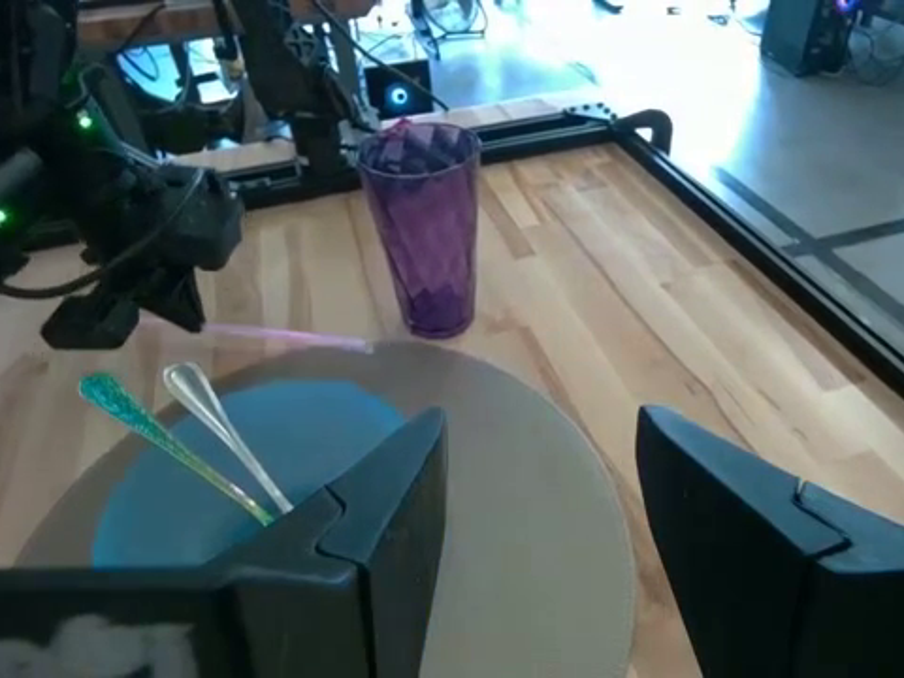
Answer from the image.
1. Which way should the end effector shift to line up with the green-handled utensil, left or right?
Left.
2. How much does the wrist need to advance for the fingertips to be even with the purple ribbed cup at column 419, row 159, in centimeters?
Around 39.1 centimeters.
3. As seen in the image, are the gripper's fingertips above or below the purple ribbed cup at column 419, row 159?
Below.
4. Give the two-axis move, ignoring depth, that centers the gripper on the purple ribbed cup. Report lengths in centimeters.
Left 7.0 centimeters; up 1.6 centimeters.
